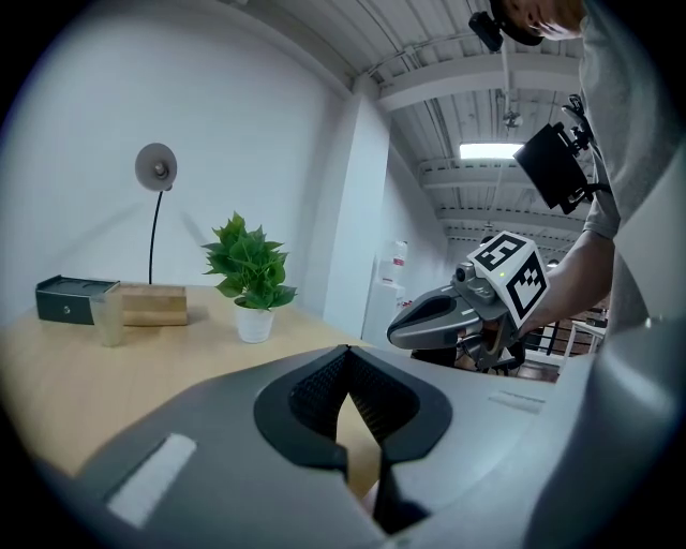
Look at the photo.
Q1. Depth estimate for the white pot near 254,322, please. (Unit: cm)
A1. 33.2

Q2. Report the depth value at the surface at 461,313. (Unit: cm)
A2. 14.5

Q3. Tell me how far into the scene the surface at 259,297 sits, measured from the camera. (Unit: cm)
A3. 33.1

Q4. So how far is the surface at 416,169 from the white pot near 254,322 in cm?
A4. 302.3

